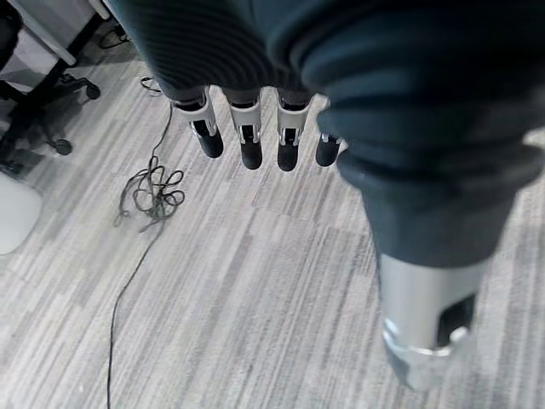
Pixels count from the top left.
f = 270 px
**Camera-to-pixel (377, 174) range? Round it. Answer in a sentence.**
Relative to the camera, pixel (377, 174) sits at a depth of 6 cm.

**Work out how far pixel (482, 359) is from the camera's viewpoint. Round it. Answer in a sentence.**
Pixel (482, 359) lies at roughly 41 cm from the camera.

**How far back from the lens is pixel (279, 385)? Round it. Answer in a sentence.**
In camera coordinates, pixel (279, 385) has a depth of 47 cm.

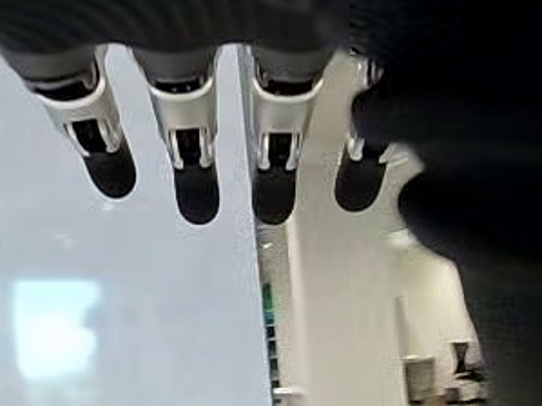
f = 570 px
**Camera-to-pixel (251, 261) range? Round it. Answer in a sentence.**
Relative to the camera, pixel (251, 261) sits at a depth of 85 cm.

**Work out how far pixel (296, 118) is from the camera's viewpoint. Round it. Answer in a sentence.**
Pixel (296, 118) lies at roughly 15 cm from the camera.

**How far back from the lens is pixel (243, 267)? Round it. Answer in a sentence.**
In camera coordinates, pixel (243, 267) has a depth of 84 cm.

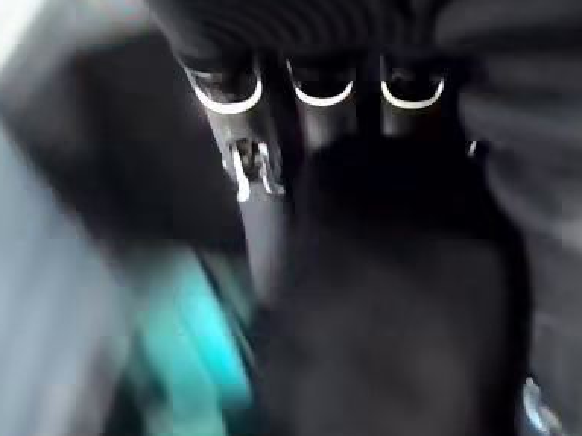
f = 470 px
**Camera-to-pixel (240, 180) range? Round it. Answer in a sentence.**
Relative to the camera, pixel (240, 180) sits at a depth of 12 cm.

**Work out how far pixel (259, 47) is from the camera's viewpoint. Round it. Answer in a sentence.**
Pixel (259, 47) lies at roughly 9 cm from the camera.

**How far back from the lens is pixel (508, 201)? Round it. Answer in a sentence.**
In camera coordinates, pixel (508, 201) has a depth of 6 cm.

